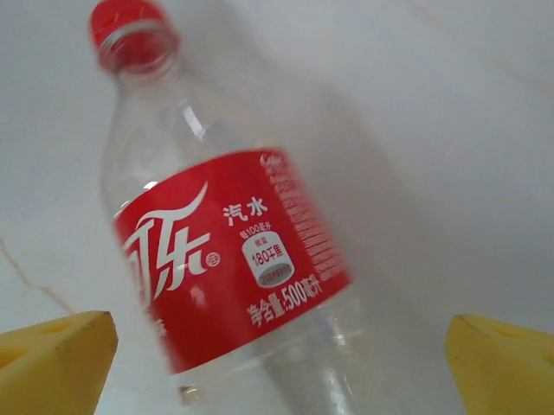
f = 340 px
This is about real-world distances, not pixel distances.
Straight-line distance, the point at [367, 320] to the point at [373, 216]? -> ~4.3cm.
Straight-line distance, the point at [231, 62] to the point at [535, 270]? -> ~16.0cm.
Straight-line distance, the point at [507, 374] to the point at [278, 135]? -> ~11.7cm.
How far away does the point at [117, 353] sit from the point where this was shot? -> ~13.9cm.
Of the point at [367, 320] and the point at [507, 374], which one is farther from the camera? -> The point at [367, 320].
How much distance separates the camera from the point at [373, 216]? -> ~14.4cm.
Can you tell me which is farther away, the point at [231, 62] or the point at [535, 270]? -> The point at [231, 62].
